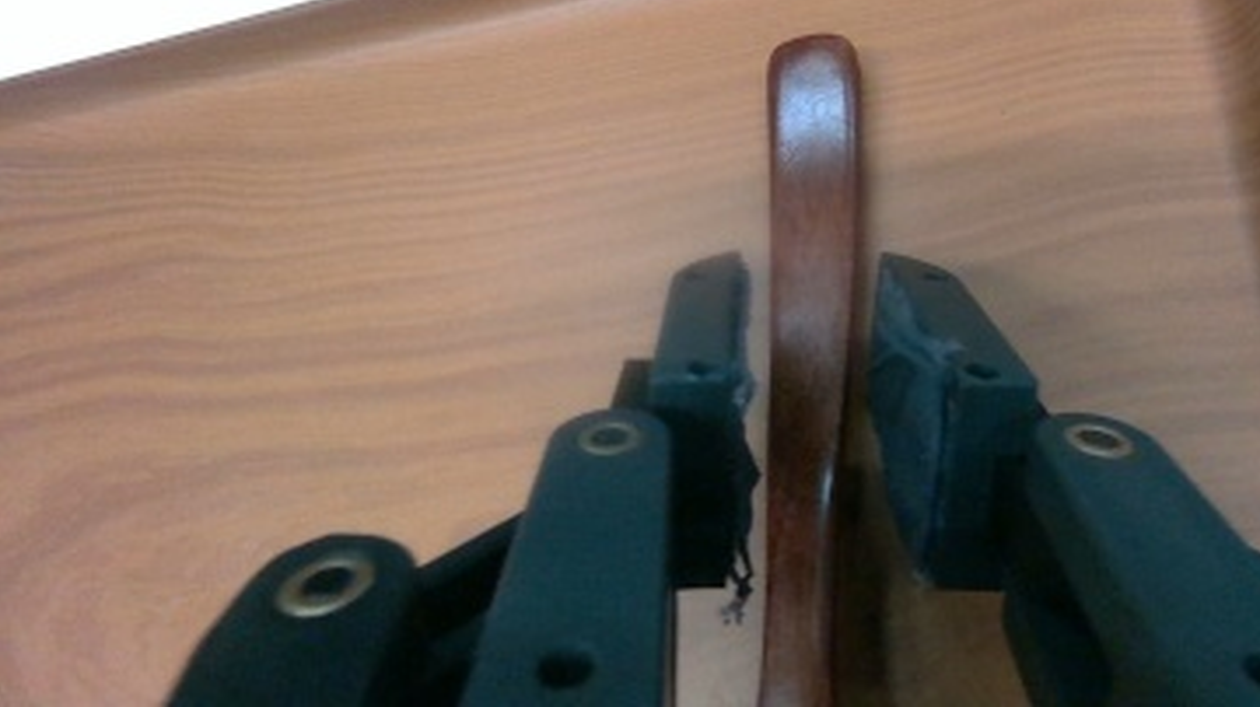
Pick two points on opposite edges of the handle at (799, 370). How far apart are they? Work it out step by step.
Physical span ≈ 1.2 cm
Edges: (771, 370), (848, 371)
Span in pixels = √((848 − 771)² + (371 − 370)²) = 77 px
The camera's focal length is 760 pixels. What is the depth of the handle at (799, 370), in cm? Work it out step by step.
Depth = focal length × physical span ÷ span in pixels = 760 × 1.2 ÷ 77 = 11.8 cm
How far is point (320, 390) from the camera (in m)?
0.150
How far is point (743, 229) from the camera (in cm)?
13.2
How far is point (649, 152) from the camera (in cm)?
14.5
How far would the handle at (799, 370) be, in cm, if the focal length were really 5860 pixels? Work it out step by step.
Depth = focal length × physical span ÷ span in pixels = 5860 × 1.2 ÷ 77 = 91.3 cm
